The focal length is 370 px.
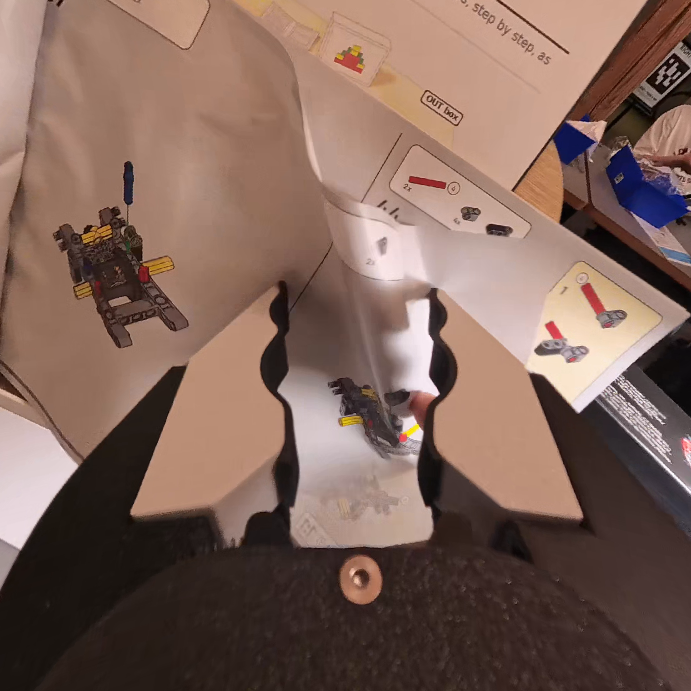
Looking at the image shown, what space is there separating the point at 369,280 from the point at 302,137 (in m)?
0.052

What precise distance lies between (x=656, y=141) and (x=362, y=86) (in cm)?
238.4

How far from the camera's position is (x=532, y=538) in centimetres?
5.9

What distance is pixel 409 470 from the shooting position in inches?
7.45

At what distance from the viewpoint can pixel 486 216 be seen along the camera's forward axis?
0.125 metres

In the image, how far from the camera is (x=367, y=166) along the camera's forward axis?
4.70 inches

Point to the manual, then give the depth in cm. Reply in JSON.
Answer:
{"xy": [153, 179], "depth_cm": 13.1}

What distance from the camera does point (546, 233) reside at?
12.9 centimetres

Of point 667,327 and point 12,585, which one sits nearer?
point 12,585

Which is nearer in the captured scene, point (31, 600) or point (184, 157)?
point (31, 600)

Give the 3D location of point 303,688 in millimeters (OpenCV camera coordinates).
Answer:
(-4, 38, 44)

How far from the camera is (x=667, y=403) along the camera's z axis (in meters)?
0.240

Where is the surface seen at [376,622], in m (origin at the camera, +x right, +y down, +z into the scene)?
(0.004, 0.034, 0.048)

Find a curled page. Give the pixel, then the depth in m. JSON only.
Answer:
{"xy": [389, 339], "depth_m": 0.136}

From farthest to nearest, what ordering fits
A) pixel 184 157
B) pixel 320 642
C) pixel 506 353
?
pixel 184 157
pixel 506 353
pixel 320 642

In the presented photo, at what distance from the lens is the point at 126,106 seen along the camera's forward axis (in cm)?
12.2

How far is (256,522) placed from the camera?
0.062 m

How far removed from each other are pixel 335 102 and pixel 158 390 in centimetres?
10.0

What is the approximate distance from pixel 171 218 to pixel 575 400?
0.184m
